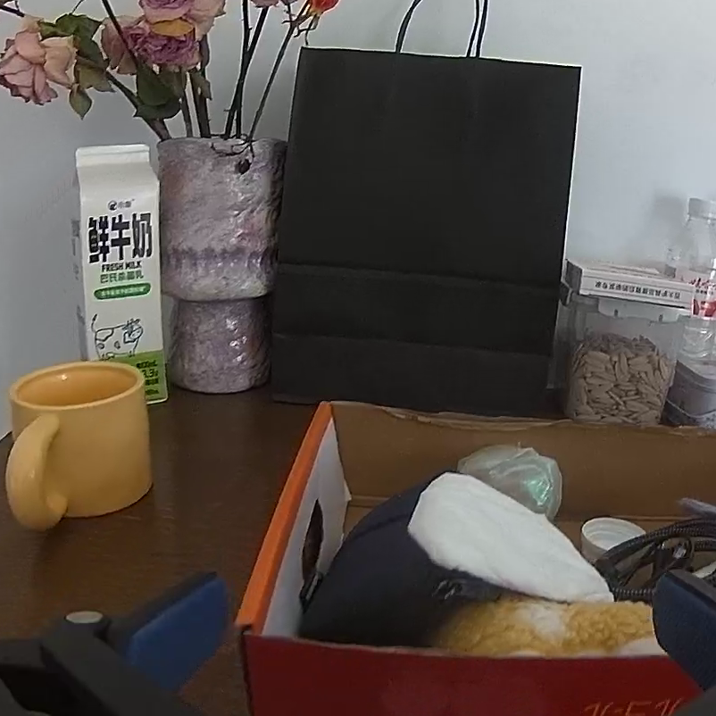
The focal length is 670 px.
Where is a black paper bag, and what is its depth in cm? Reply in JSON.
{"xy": [428, 172], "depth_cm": 55.9}
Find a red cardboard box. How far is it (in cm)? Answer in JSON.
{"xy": [323, 700], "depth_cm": 20.9}
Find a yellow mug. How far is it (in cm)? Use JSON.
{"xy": [80, 418], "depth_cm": 36.0}
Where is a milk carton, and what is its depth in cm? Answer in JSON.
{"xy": [115, 228], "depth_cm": 50.8}
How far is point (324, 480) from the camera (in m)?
0.367
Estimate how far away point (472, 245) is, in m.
0.576
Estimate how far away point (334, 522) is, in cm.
38.0
